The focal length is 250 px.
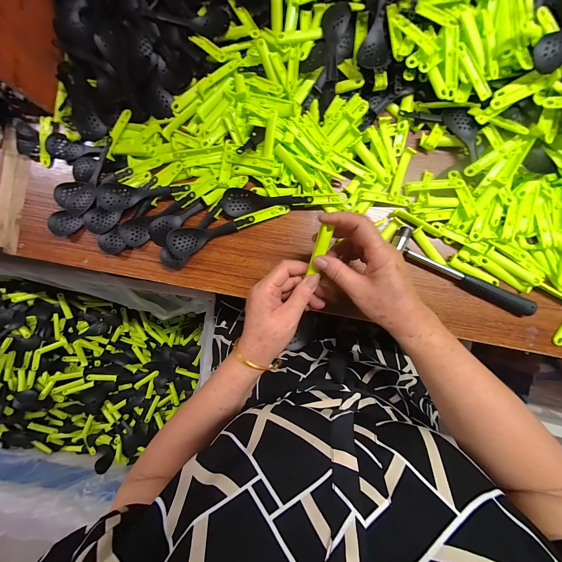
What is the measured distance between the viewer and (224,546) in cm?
16.0

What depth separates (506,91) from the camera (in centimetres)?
32.0

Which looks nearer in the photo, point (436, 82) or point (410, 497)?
point (410, 497)

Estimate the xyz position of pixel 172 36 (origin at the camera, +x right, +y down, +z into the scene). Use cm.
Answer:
(-16.0, -36.2, 37.4)

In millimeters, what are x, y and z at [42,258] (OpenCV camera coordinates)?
(-379, -36, 403)

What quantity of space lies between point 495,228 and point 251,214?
343 mm

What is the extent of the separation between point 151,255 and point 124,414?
65.0 centimetres

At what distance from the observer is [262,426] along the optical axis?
23.6 centimetres

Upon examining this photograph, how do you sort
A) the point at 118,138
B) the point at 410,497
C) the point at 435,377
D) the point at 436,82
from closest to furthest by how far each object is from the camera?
the point at 410,497, the point at 435,377, the point at 436,82, the point at 118,138

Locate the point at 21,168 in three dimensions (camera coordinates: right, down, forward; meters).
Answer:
(-0.428, -0.185, 0.417)

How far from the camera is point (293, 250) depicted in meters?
0.383

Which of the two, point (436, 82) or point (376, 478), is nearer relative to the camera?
point (376, 478)

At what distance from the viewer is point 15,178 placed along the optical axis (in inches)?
16.51

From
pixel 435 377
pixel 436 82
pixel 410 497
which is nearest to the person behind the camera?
pixel 410 497

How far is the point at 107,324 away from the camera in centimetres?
75.7

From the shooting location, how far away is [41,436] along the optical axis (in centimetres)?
78.6

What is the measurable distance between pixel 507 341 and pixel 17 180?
0.799 m

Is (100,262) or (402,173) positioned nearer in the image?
(402,173)

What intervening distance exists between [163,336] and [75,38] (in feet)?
2.221

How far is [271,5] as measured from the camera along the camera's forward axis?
0.353 m

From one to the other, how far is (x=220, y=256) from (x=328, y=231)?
178mm

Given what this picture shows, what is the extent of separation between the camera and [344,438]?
22.1 centimetres

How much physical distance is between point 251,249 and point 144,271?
0.173m
